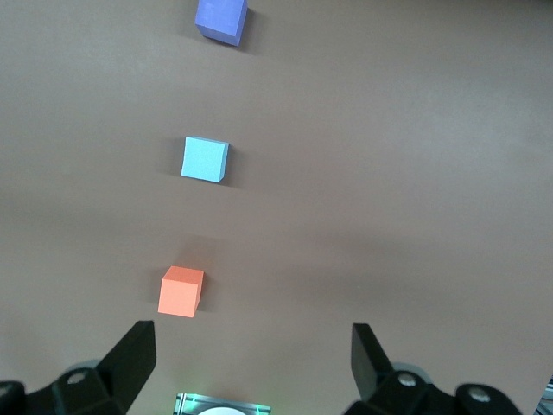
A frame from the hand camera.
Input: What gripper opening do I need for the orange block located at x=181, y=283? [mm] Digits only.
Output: 65
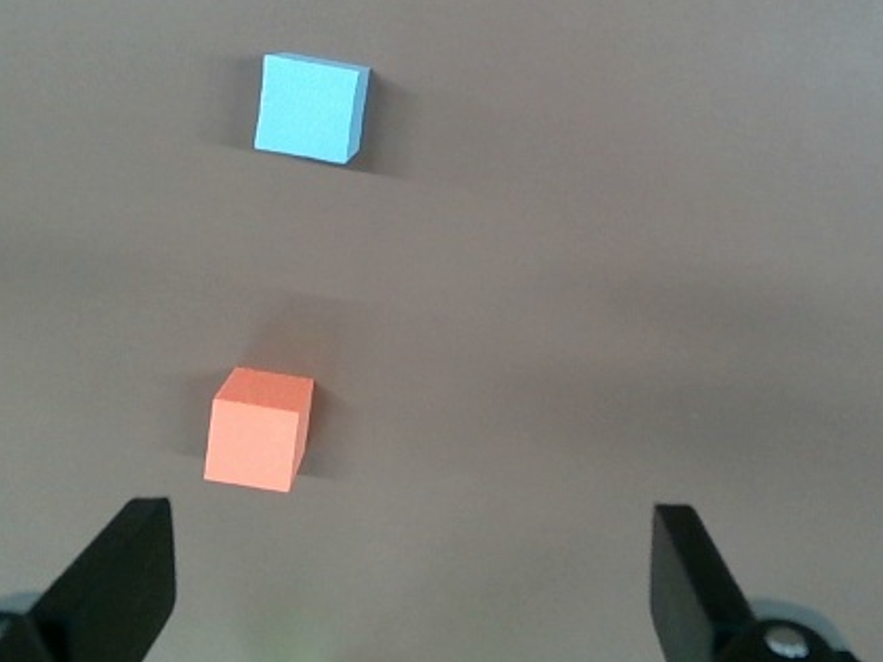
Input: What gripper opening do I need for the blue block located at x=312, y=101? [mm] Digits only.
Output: 62
